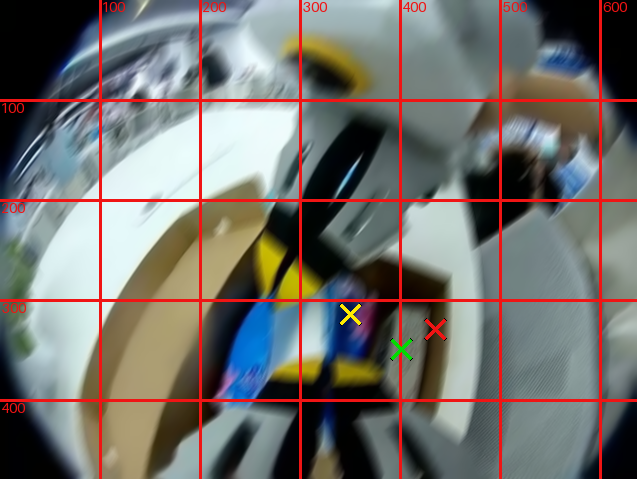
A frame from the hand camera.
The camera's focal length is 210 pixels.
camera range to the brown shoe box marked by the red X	5.4 in
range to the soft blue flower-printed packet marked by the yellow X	6.1 in
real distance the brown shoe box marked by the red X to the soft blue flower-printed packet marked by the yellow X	2.6 in
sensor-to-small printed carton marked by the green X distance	5.4 in
